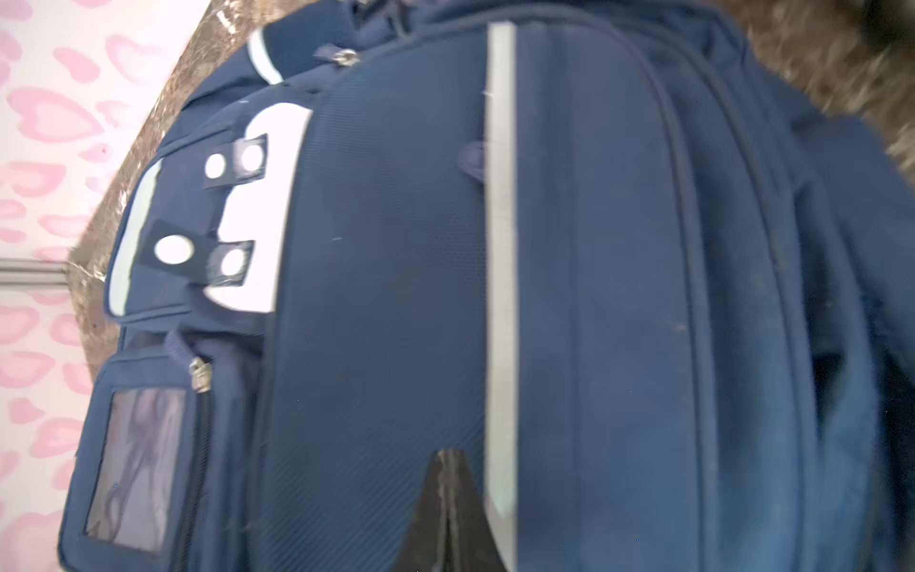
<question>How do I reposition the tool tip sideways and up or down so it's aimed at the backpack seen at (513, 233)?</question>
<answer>22 mm to the right; 53 mm up</answer>
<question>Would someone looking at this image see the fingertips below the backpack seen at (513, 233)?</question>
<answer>yes</answer>
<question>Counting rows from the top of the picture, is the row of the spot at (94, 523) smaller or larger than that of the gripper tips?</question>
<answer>larger</answer>
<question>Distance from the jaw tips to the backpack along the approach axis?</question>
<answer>43 mm</answer>
